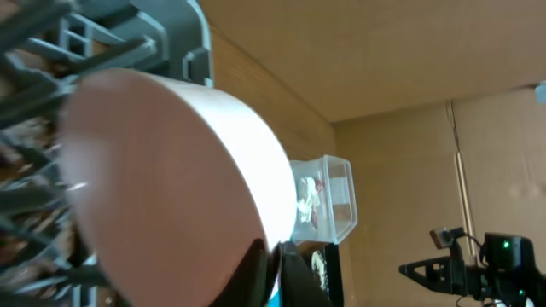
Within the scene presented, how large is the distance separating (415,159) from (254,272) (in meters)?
1.214

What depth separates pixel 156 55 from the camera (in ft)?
0.831

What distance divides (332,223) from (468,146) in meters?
0.814

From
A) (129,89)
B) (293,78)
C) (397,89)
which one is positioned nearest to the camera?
(129,89)

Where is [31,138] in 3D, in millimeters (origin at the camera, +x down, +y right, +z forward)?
(-11, -171, 193)

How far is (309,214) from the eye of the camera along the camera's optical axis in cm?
64.8

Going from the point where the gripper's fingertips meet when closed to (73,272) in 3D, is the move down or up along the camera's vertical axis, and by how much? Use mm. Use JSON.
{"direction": "down", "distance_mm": 52}

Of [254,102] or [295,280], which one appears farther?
[254,102]

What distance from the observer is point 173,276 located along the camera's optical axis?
0.446 feet

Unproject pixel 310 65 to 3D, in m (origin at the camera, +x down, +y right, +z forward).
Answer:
(-0.199, 0.083, 0.619)

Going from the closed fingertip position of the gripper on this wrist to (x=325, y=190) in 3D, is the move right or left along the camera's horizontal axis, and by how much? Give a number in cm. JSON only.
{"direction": "right", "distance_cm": 10.5}

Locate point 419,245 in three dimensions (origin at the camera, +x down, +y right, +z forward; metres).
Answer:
(0.365, 0.585, 1.106)

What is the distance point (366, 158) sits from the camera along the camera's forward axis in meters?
1.222

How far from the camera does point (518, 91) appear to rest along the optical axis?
99.1 cm

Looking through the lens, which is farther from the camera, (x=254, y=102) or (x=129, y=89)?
(x=254, y=102)

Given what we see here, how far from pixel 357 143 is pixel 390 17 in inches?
32.41

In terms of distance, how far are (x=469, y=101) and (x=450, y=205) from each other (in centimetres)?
40.4

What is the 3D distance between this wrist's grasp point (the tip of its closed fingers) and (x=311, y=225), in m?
0.557

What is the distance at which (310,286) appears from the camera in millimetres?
63

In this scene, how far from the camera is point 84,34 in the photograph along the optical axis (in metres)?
0.231

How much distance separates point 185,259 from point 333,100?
0.830 m

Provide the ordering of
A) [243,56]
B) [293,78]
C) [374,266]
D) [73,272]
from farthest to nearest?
[374,266]
[293,78]
[243,56]
[73,272]

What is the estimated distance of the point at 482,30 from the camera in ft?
1.755

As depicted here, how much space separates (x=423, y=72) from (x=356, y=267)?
2.805 feet

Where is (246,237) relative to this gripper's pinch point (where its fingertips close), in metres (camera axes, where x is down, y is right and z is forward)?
(0.004, -0.011, 0.032)

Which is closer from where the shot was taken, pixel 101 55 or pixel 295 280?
pixel 295 280

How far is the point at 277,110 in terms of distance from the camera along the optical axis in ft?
2.133
